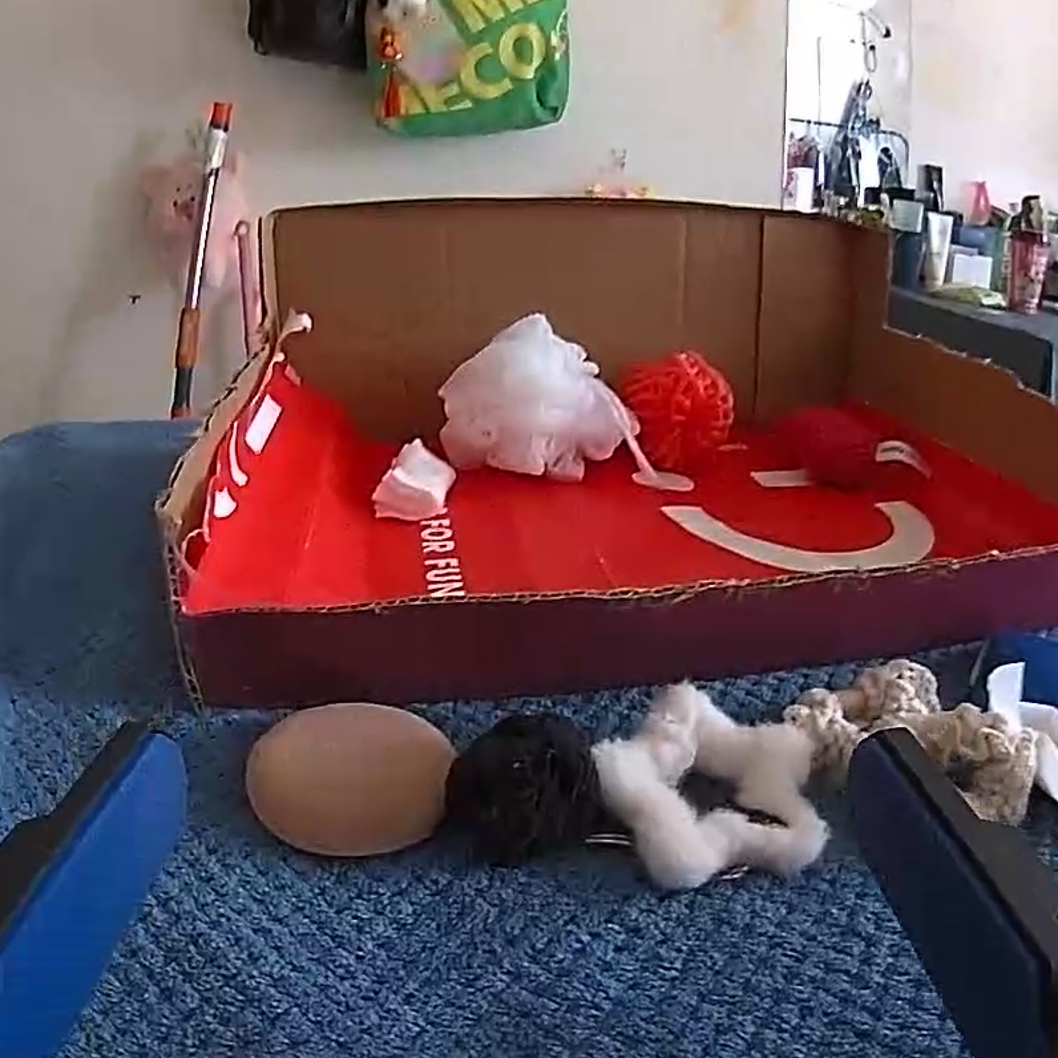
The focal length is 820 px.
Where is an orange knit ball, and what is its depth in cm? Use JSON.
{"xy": [681, 406], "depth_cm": 40.9}
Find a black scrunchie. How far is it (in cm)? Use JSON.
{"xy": [525, 804], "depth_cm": 17.8}
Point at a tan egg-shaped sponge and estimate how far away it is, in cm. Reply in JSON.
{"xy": [348, 778], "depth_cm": 19.2}
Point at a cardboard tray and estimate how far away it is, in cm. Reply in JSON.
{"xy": [651, 638], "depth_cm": 23.4}
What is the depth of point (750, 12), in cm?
132.2
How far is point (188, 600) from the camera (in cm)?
21.7
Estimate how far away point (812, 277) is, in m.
0.472
